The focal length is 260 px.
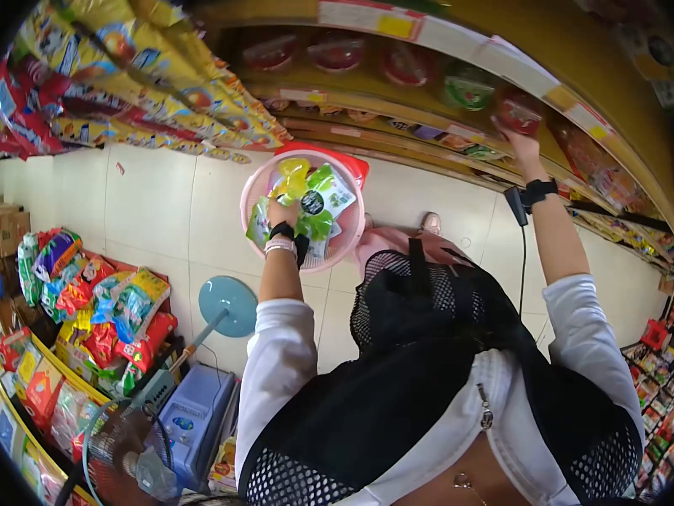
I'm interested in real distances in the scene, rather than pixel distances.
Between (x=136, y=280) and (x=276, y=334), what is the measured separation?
1.31m

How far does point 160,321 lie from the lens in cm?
122.8

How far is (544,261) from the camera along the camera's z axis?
0.30m

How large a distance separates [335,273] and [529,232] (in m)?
0.99

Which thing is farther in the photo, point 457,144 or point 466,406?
point 457,144

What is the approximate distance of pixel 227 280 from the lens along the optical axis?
1.41 metres

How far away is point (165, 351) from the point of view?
3.945 ft

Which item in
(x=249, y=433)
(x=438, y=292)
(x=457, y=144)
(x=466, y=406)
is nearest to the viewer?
(x=466, y=406)

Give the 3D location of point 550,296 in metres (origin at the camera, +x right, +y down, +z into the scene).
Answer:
(0.287, 0.059, 0.258)

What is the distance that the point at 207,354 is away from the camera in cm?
142.1

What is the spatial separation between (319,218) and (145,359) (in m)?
1.23

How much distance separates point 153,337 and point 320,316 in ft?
3.23

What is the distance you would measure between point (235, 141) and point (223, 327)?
3.641 ft

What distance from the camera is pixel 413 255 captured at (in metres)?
0.49

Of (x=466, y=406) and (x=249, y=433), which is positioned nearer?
(x=466, y=406)

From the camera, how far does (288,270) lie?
16.04 inches

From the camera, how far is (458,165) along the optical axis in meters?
0.97

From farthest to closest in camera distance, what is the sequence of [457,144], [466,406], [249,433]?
[457,144] > [249,433] > [466,406]

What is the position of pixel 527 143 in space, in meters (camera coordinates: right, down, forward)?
(0.323, -0.187, 0.325)

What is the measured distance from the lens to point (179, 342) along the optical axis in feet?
4.39

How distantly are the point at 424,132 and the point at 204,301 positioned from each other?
137.3cm

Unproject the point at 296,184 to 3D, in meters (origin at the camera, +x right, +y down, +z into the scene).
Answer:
(-0.105, -0.172, 0.639)
